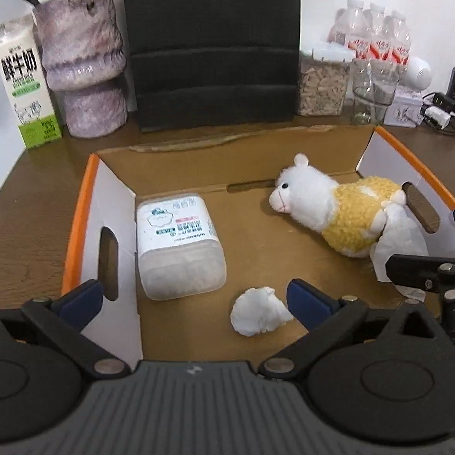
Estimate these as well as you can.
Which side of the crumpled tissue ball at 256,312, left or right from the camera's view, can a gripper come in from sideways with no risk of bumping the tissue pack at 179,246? right
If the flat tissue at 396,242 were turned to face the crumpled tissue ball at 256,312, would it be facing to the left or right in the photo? left
